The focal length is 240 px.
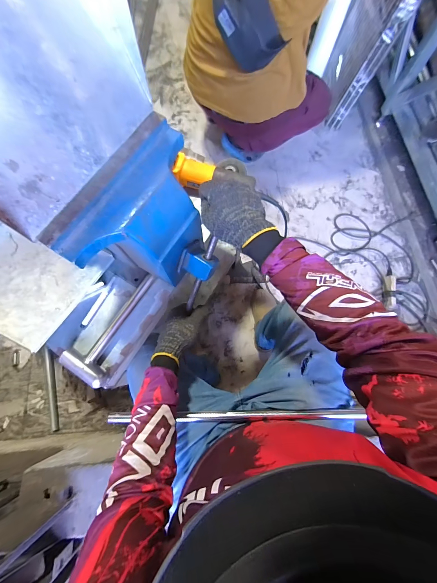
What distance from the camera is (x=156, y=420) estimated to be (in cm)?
38.8

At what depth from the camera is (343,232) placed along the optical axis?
1150 millimetres

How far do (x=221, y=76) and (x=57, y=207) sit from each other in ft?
2.85

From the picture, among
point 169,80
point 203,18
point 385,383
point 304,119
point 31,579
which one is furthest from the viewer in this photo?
point 169,80

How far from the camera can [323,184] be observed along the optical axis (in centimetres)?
121.8

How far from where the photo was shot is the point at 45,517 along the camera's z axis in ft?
1.66

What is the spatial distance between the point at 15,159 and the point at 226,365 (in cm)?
87.9

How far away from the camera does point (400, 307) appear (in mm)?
1008

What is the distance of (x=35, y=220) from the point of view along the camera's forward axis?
30.3 cm

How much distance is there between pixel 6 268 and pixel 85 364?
10.98 inches

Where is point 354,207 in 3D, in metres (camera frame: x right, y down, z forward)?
(0.661, -0.405, 1.185)

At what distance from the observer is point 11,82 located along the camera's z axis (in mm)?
245

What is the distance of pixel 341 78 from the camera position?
120.8 cm

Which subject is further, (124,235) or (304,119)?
(304,119)

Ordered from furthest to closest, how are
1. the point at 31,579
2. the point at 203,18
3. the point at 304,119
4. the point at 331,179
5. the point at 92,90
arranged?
the point at 331,179 → the point at 304,119 → the point at 203,18 → the point at 31,579 → the point at 92,90

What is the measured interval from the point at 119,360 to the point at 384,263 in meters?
1.13

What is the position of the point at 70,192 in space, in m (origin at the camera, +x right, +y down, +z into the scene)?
(-0.195, -0.130, 0.321)

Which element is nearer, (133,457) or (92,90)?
(92,90)

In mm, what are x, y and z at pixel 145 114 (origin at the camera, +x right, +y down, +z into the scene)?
(-107, -259, 359)

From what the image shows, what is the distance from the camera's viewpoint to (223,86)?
88.6cm

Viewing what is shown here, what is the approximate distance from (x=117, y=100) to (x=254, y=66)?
0.65m

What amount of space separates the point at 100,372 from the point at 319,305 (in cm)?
42.5

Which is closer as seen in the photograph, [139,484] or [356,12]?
[139,484]
